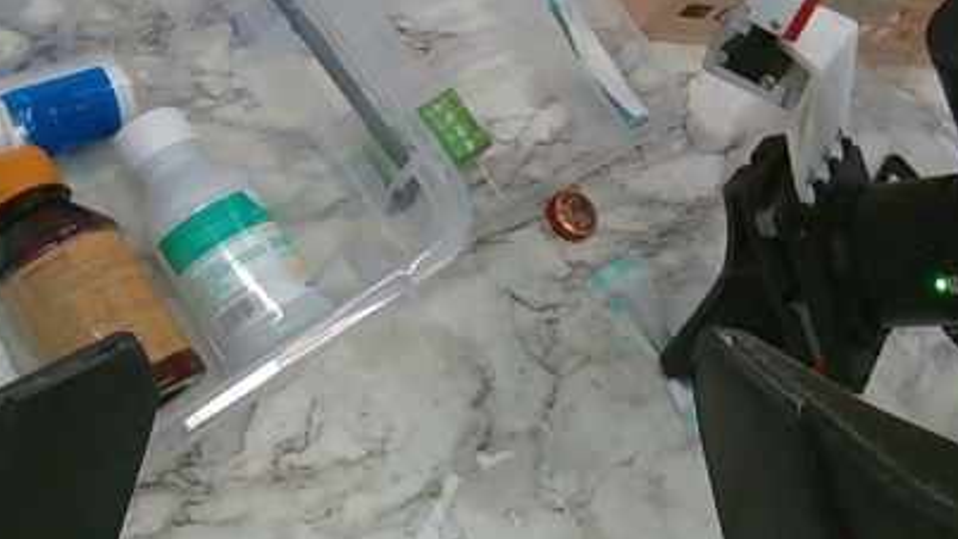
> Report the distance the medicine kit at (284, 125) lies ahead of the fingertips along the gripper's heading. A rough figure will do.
That'd be 22 cm.
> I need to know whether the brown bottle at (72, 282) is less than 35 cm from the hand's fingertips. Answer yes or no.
Yes
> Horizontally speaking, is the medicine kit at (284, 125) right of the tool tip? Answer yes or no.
No
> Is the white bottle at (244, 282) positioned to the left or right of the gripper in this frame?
Should be left.
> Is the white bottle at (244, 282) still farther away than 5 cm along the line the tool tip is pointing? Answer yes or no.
Yes
